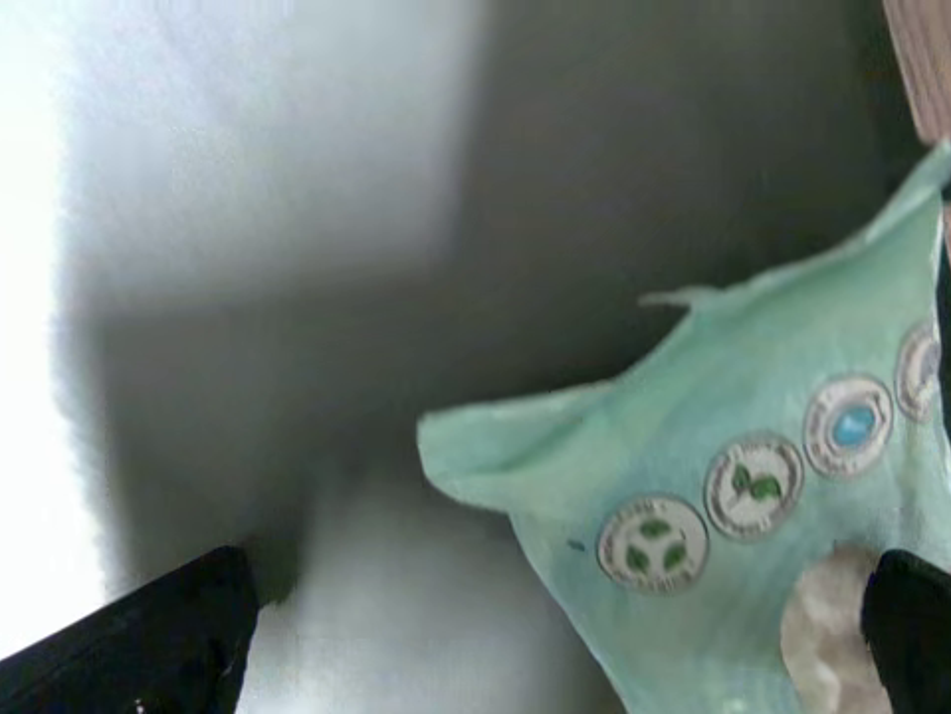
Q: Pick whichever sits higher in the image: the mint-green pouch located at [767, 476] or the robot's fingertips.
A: the mint-green pouch located at [767, 476]
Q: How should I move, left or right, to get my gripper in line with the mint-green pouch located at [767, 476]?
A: right
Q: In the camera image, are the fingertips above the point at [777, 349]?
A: no
